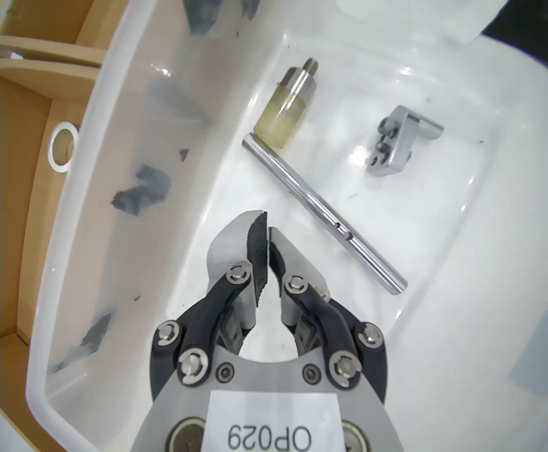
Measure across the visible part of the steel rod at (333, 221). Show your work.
True size ≈ 15.6 cm
Edge pixels: (246, 135), (403, 291)
Size in the image = √((403 - 246)² + (291 - 135)²) = 221 px
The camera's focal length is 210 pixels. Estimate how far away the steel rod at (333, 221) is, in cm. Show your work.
Depth = focal length · true size / size in the image = 210 · 15.6 / 221 = 14.8 cm
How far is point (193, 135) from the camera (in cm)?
12.7
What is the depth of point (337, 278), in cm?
15.2
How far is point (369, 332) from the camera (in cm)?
7.3
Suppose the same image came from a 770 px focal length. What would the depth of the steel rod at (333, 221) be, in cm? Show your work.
Depth = focal length · true size / size in the image = 770 · 15.6 / 221 = 54.4 cm
